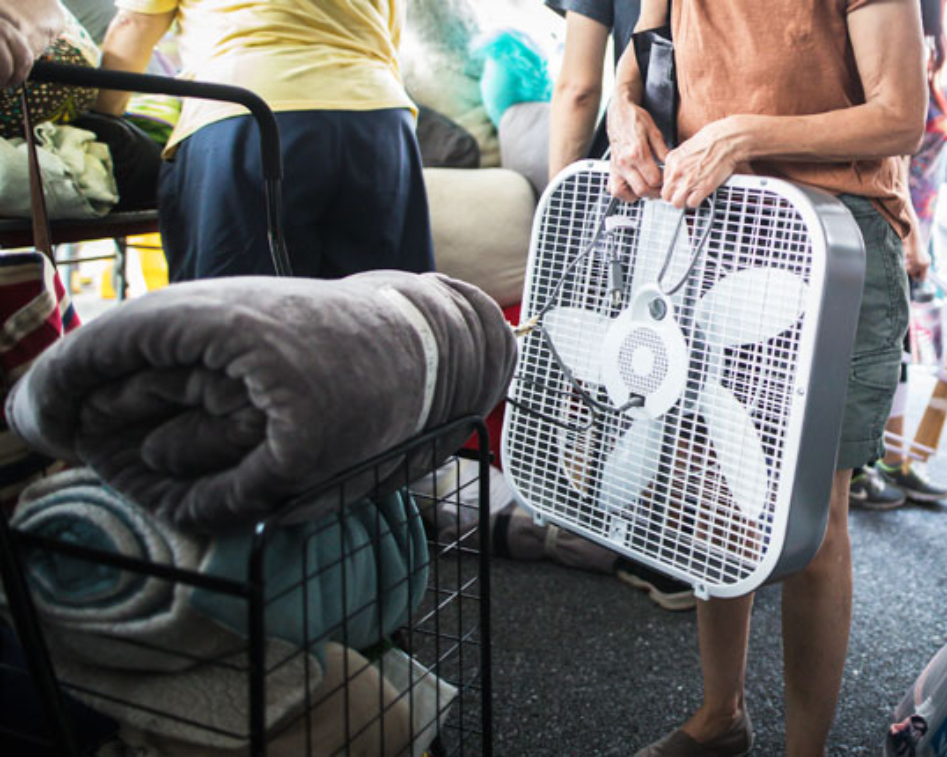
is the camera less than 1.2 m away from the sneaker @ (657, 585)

No

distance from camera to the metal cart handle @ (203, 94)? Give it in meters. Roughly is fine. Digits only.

1.5

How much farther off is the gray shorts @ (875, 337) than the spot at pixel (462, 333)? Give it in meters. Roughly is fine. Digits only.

0.4

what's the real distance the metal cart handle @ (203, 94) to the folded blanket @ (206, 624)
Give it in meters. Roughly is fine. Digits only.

0.7

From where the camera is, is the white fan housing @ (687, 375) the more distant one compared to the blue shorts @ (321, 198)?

No

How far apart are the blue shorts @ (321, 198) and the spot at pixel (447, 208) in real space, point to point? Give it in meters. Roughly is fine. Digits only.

0.8

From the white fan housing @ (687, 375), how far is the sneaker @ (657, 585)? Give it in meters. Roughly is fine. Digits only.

1.0

